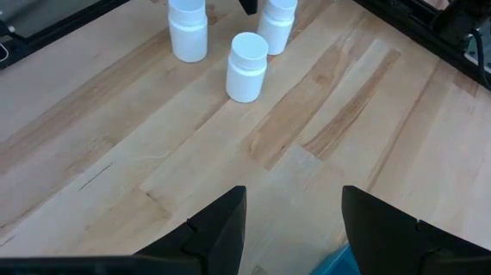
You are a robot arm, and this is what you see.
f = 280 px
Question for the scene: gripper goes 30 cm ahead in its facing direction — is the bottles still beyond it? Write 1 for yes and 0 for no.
0

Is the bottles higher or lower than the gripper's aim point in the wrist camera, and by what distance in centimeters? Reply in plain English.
To line the gripper up with the bottles in its own frame, it must move 4.2 cm up.

